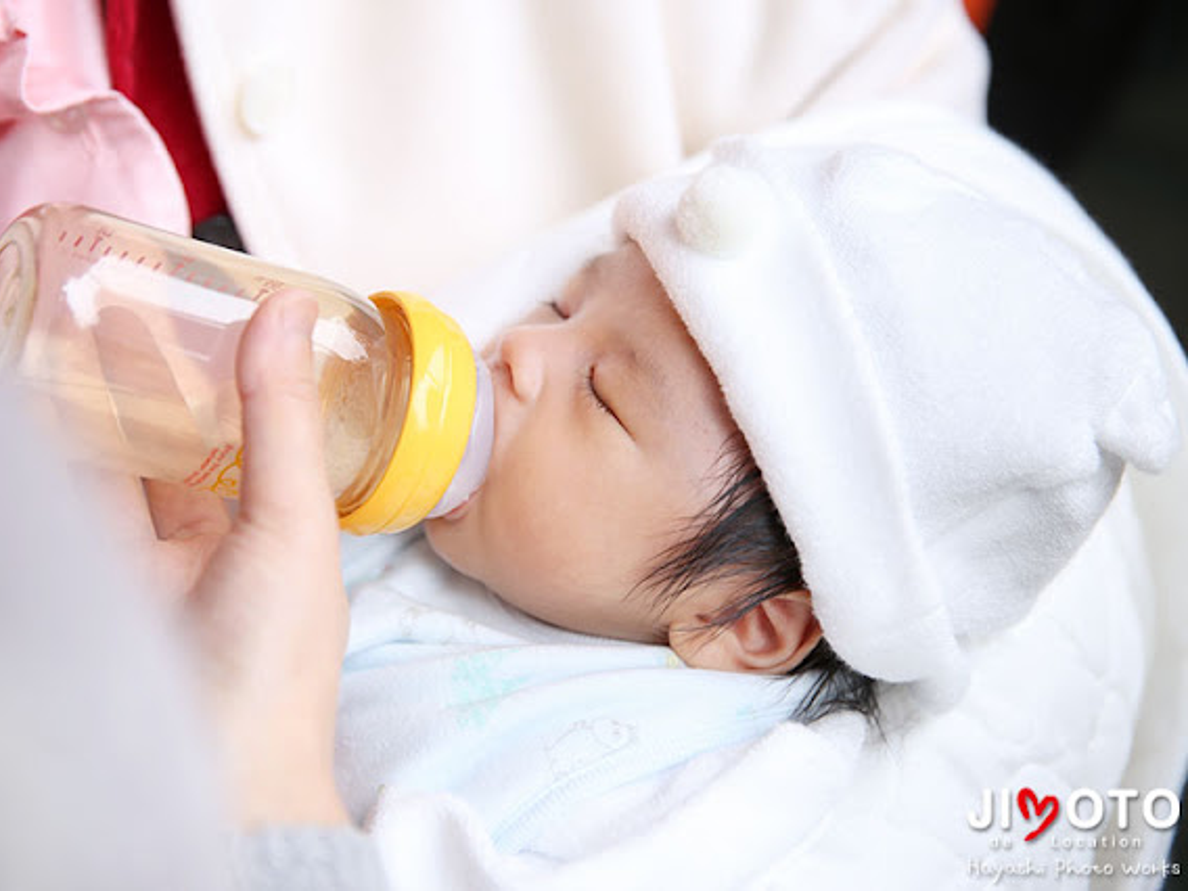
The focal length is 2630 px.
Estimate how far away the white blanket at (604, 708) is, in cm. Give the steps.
Edges: (345, 559), (793, 718)
Physical size ~ 13.0 cm
Apparent size = sqrt((793 - 345)**2 + (718 - 559)**2) = 475 px
Depth = focal length * physical size / apparent size = 2630 * 13.0 / 475 = 72.0 cm
